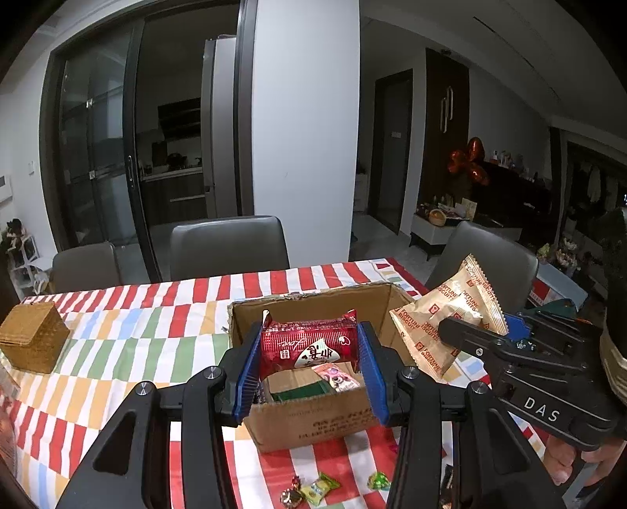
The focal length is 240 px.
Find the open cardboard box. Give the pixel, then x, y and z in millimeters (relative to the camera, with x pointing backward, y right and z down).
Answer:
[314,423], at (-209, 4, 161)

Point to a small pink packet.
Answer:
(337, 376)

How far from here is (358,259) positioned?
2.32m

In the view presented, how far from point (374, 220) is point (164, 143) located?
3305 millimetres

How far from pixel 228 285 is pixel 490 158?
10.899 feet

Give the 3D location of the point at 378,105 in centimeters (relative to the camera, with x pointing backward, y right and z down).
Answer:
(-282.8, 98.8, -232.9)

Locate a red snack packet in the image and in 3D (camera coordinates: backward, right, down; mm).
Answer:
[310, 345], at (-107, 0, 36)

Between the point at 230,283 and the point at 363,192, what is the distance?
3.29 m

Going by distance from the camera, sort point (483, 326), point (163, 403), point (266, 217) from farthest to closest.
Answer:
point (266, 217)
point (483, 326)
point (163, 403)

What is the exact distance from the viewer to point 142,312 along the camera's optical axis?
47.1 centimetres

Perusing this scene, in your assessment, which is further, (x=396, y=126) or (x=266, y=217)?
(x=396, y=126)

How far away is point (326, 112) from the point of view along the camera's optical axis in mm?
1127

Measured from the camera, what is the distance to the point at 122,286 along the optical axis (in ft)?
1.80

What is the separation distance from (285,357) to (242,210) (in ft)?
4.31

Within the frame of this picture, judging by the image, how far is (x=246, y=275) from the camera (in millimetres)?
629

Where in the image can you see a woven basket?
[31, 341]

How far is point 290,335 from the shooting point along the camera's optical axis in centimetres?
10.7

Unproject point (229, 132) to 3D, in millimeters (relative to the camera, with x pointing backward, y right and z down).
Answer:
(-1165, -462, -766)

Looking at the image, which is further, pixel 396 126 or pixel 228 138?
pixel 396 126

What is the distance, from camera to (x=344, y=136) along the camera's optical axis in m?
1.22

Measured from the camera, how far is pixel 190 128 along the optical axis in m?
2.65
